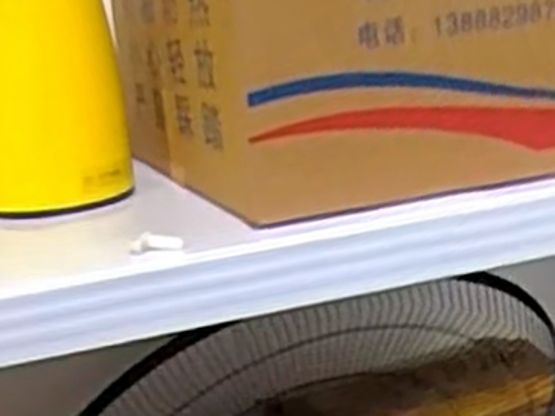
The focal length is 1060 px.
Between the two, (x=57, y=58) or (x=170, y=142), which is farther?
(x=170, y=142)

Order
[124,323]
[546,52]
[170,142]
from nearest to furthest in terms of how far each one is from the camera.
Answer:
[124,323] < [546,52] < [170,142]

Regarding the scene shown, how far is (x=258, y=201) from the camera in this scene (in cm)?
83.4

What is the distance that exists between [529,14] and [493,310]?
14.04 inches

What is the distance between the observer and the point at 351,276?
77.3cm

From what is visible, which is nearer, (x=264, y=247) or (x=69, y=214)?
(x=264, y=247)

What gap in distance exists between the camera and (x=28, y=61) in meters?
0.902

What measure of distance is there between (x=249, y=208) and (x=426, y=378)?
1.236 ft

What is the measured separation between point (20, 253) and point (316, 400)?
375 millimetres

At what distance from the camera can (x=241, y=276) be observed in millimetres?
739

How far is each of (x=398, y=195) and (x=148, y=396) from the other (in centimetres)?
46.5

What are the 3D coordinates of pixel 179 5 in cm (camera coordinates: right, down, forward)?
(-8.0, -16.4, 85.5)

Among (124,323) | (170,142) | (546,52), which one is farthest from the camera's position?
(170,142)

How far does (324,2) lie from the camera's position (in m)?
0.784

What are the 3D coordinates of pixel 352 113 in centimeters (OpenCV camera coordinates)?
(5.3, -6.8, 77.2)

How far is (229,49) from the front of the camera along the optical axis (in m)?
0.787

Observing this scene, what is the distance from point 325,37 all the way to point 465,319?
391mm

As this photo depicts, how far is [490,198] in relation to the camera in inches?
33.48

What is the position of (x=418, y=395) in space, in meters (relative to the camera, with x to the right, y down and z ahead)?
(0.142, 0.190, 1.089)

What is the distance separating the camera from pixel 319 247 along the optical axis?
769mm

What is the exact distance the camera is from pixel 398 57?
30.51 inches

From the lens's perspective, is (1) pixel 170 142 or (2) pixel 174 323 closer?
(2) pixel 174 323

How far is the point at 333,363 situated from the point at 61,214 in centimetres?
37.7
